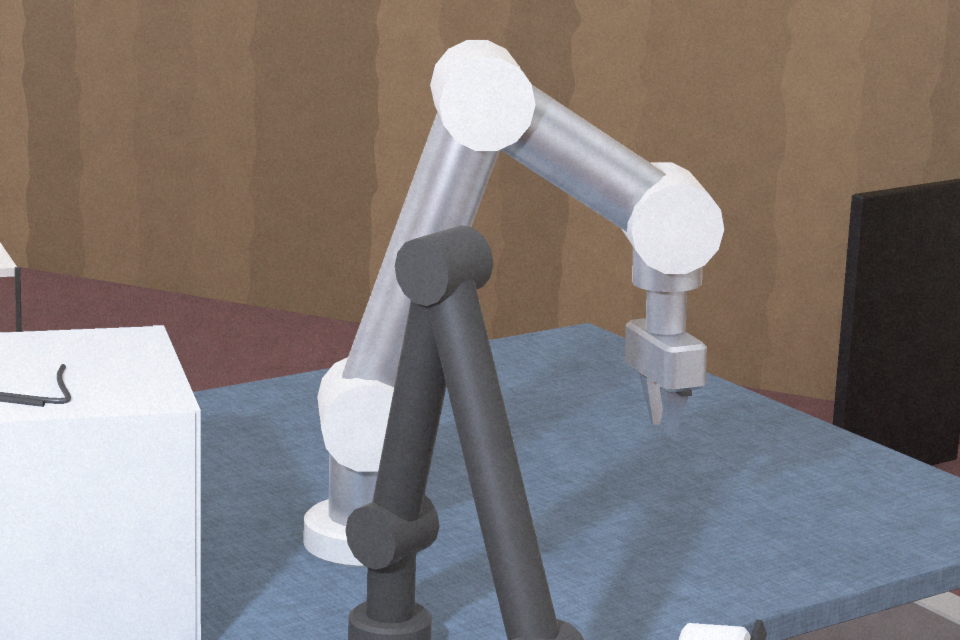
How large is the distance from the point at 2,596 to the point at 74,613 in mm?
68

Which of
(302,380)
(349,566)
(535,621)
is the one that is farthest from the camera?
(302,380)

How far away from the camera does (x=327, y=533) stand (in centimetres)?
233.9

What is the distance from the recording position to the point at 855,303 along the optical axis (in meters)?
4.562

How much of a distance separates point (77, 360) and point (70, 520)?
0.196 meters

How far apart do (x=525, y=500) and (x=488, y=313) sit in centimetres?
355.7

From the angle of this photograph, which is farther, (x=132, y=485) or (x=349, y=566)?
(x=349, y=566)

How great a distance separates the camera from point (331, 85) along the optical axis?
5.559 metres

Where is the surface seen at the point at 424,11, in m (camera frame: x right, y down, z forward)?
(-0.133, -0.739, 5.406)

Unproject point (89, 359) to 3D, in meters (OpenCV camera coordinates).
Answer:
(-0.377, 0.038, 2.182)

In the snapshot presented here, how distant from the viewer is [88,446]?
6.654ft

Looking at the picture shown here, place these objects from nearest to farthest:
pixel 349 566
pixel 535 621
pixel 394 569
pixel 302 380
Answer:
1. pixel 535 621
2. pixel 394 569
3. pixel 349 566
4. pixel 302 380

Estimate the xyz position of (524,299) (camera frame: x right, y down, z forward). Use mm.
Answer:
(108, -50, 5490)

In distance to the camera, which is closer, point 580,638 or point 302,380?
point 580,638

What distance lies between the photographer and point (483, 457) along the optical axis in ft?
6.490

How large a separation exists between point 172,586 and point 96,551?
8.0 centimetres

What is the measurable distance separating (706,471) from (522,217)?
2824 mm

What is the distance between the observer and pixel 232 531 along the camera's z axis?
242.2 centimetres

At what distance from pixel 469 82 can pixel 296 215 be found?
3510mm

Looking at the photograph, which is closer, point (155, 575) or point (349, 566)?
point (155, 575)

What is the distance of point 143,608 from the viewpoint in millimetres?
2087

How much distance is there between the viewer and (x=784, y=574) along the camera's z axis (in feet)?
7.748

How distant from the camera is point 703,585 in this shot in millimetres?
2326
